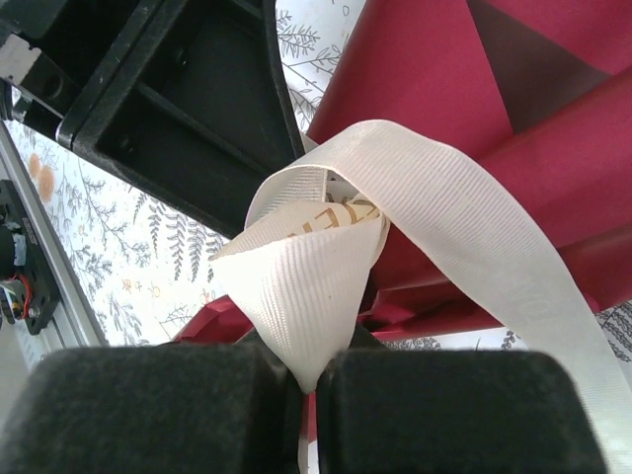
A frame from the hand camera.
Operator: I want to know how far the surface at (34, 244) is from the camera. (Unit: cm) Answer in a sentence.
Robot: The distance between the camera and the surface at (34, 244) comes out to 43.2 cm.
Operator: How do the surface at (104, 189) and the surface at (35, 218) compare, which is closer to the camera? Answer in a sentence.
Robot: Out of the surface at (104, 189) and the surface at (35, 218), closest to the camera is the surface at (104, 189).
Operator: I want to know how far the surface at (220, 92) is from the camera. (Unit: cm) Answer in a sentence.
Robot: From the viewpoint of this photo, the surface at (220, 92) is 11.8 cm away.
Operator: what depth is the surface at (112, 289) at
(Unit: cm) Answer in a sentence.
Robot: The z-distance from the camera to the surface at (112, 289) is 34.3 cm.
